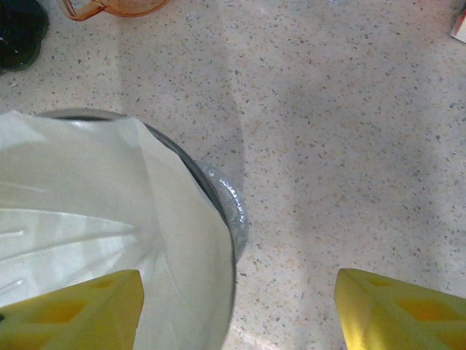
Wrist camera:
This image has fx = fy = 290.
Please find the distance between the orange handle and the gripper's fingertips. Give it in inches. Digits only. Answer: 10
